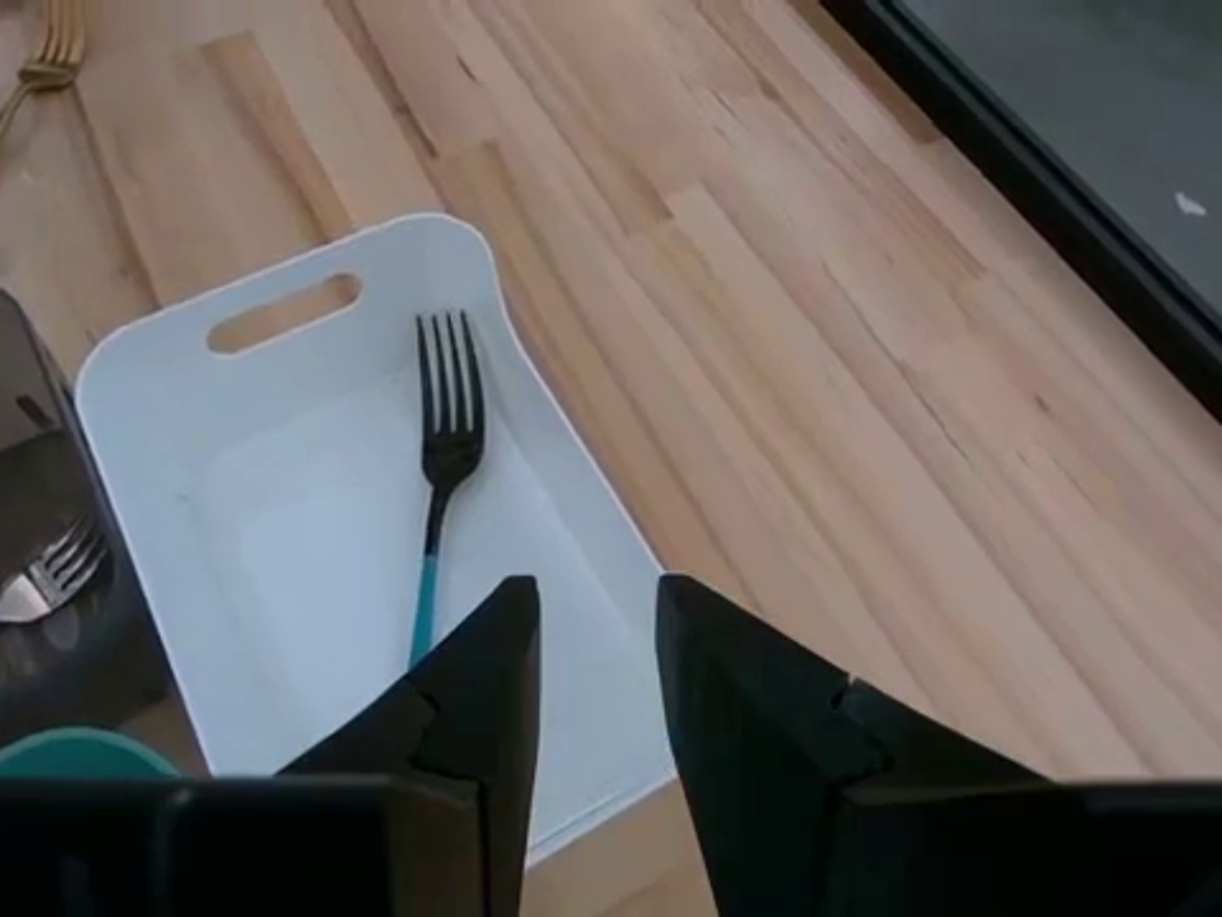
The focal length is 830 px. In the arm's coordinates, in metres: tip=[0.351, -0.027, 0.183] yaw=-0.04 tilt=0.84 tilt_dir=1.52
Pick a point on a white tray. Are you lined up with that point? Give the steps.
White tray: at (258, 441)
Spot straight below the gripper: (554, 781)
Offset right in the picture: about -0.117 m
Offset up in the picture: about 0.126 m
Picture right, in the arm's axes = (cos(yaw), sin(yaw)) = (cos(-0.04), sin(-0.04)) = (0.999, -0.040)
Picture up, in the arm's axes = (-sin(yaw), cos(yaw)) = (0.040, 0.999)
Move = offset right * picture right + offset up * picture up = -0.117 * (0.999, -0.040) + 0.126 * (0.040, 0.999) = (-0.112, 0.131) m
Target = tip + move = (0.351, -0.027) + (-0.112, 0.131) = (0.239, 0.104) m
Distance to move = sqrt((-0.112)^2 + 0.131^2) = 0.172 m
Lined up (within 0.02 m)? 0.172 >= 0.02, so no
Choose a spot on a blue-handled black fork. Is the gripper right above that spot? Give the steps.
Blue-handled black fork: at (449, 368)
Spot straight below the gripper: (554, 781)
Offset right in the picture: about -0.041 m
Offset up in the picture: about 0.151 m
Picture right, in the arm's axes = (cos(yaw), sin(yaw)) = (cos(-0.04), sin(-0.04)) = (0.999, -0.040)
Picture up, in the arm's axes = (-sin(yaw), cos(yaw)) = (0.040, 0.999)
Move = offset right * picture right + offset up * picture up = -0.041 * (0.999, -0.040) + 0.151 * (0.040, 0.999) = (-0.035, 0.152) m
Target = tip + move = (0.351, -0.027) + (-0.035, 0.152) = (0.316, 0.125) m
Distance to move = sqrt((-0.035)^2 + 0.152^2) = 0.156 m
Lined up (within 0.02 m)? 0.156 >= 0.02, so no
